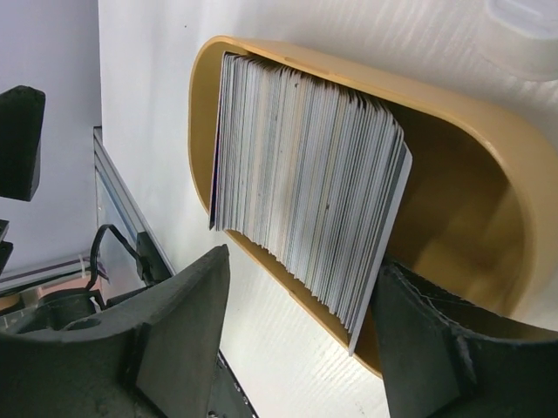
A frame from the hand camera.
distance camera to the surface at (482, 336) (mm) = 59
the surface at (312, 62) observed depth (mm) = 142
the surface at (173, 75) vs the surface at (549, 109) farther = surface at (173, 75)
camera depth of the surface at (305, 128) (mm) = 150
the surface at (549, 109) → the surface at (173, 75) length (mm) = 289
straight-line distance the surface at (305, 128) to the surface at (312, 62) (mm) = 25
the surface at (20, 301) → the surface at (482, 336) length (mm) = 823
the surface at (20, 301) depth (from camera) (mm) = 699
